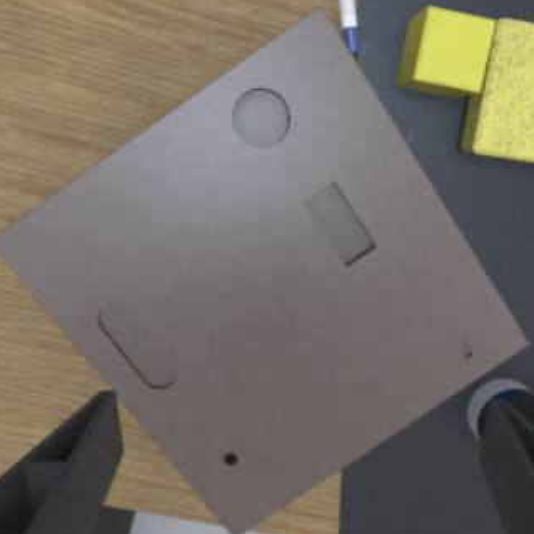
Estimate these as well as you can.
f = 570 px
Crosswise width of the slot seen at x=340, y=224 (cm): 2
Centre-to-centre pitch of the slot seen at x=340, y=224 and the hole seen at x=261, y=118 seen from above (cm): 6
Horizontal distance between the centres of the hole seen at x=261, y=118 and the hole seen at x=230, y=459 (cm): 17
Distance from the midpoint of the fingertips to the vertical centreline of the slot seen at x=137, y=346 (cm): 7
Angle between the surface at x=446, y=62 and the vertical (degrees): 90
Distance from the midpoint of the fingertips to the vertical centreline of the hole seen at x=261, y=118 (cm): 7
